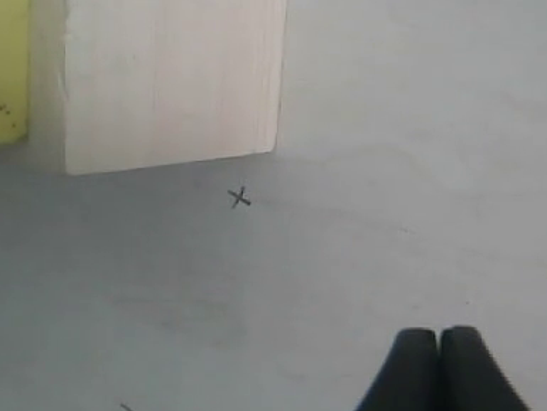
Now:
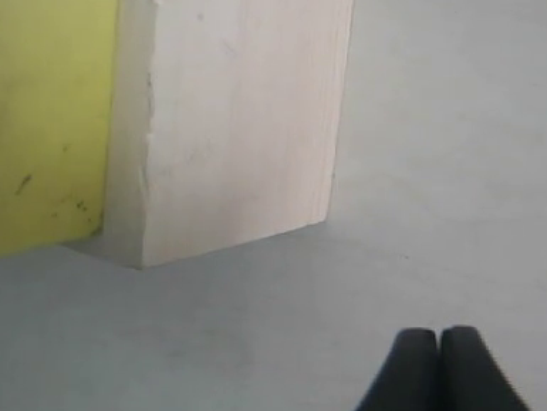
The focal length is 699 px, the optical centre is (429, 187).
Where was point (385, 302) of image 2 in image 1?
[383, 276]
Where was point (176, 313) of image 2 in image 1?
[169, 283]
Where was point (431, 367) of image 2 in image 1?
on the gripper
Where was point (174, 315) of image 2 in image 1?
[166, 284]
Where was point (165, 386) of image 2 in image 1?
[157, 356]
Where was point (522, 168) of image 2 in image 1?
[526, 141]
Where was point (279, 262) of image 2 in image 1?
[274, 233]
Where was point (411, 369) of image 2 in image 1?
on the gripper
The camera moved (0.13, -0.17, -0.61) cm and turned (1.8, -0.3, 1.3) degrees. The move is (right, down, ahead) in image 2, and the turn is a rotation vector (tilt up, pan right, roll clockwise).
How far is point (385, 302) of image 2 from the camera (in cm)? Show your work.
In image 1: (383, 276)
Lens distortion: small
With the camera's turn undone = (383, 276) rotated by (-1.8, 0.3, -1.3) degrees = (389, 299)
Parallax in x = 389 - 385 = 4 px, too small to triangulate
Depth ~ 23.2 cm
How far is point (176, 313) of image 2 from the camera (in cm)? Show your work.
In image 1: (169, 283)
Lens distortion: small
With the camera's turn undone = (169, 283) rotated by (-1.8, 0.3, -1.3) degrees = (174, 311)
Parallax in x = 174 - 176 = -2 px, too small to triangulate
Depth ~ 27.2 cm
